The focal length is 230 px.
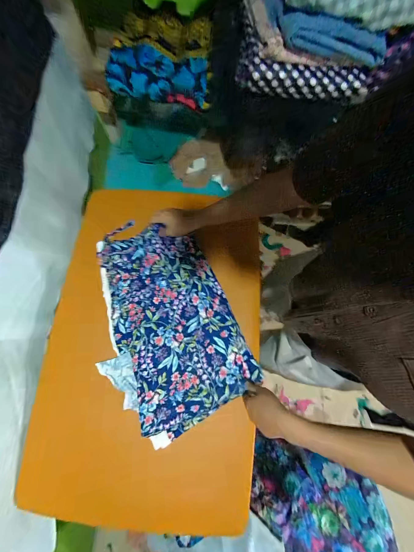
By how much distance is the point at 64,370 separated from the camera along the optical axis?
79.5cm

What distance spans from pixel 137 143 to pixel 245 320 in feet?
2.243

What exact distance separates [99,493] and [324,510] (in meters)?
0.560

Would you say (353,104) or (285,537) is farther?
(285,537)

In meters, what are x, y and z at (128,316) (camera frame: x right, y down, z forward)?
(-0.176, 0.091, 0.512)

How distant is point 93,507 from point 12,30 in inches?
39.38

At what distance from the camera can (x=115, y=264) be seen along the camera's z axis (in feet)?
1.739

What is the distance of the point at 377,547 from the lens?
21.62 inches

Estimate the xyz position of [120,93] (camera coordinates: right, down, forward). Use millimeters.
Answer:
(-198, -418, 520)

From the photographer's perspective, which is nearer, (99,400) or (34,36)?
(34,36)

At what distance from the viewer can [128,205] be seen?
0.809 m

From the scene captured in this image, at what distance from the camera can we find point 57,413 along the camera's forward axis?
721 millimetres

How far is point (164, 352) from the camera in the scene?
0.490 metres

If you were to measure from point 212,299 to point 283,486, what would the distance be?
57.2 centimetres

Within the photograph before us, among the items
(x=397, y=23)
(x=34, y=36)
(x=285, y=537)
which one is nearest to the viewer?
(x=397, y=23)

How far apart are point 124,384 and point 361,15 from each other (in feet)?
2.528

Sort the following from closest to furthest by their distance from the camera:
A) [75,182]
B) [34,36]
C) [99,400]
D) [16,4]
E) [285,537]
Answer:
[16,4]
[34,36]
[285,537]
[75,182]
[99,400]

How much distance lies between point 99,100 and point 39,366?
0.686 m

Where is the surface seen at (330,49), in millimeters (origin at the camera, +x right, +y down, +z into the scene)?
(214, -394, 394)

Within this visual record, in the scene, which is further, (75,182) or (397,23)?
(75,182)

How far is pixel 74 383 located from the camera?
0.793 m

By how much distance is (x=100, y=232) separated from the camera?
82.7 centimetres

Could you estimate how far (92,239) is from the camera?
81.6 centimetres
